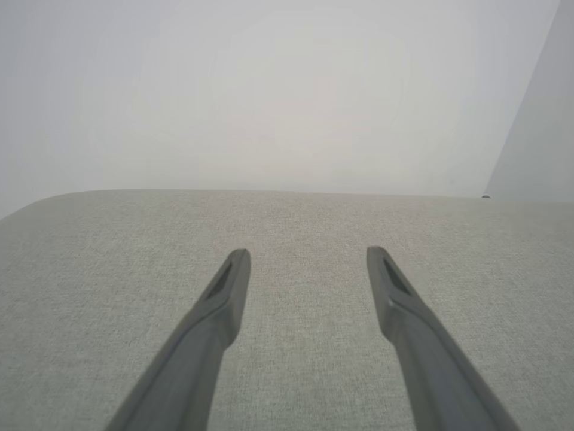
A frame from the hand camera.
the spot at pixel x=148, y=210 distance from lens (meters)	0.41
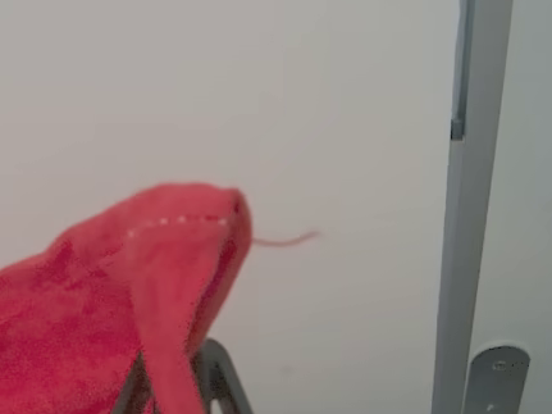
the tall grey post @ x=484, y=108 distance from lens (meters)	0.36
